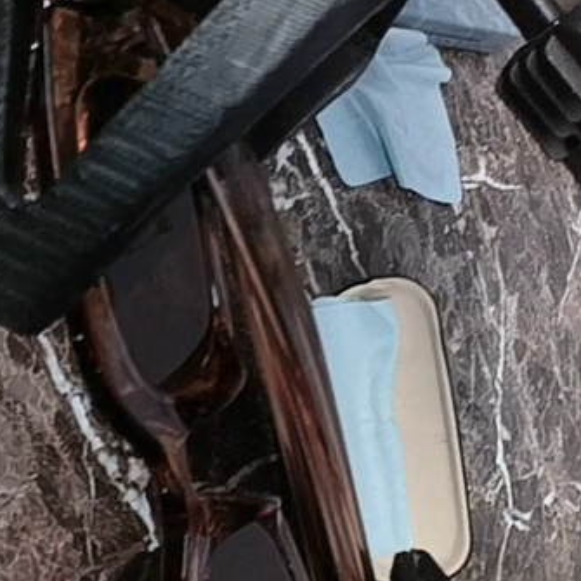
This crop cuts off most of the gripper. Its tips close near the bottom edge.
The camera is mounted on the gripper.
<question>If the hand keeps moving straight where it points, how far until the fingertips are level with the light blue cloth near (385,129)? In millimeters, please. Leave out the unit.</question>
<answer>281</answer>
<question>Does the light blue cloth near (385,129) appear on the left or right relative to the tool tip?</question>
<answer>right</answer>
<question>In the wrist camera's image, what's the vertical gap between the light blue cloth near (385,129) and the gripper's pointing direction? In millimeters, please. Leave out the unit. Positive means up.</question>
<answer>20</answer>
